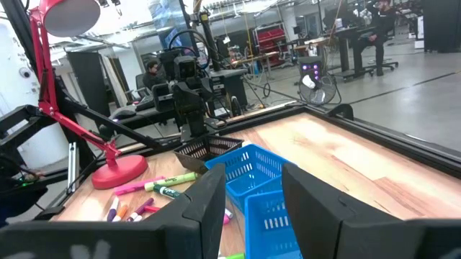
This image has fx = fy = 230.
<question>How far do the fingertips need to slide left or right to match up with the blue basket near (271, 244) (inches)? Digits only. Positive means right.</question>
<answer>1.6</answer>
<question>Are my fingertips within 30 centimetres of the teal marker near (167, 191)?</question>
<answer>No</answer>
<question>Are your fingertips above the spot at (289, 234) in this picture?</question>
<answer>Yes</answer>
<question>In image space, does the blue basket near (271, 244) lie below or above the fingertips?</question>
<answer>Below</answer>
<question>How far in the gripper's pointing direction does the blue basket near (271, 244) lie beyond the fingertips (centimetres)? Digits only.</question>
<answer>13.7</answer>
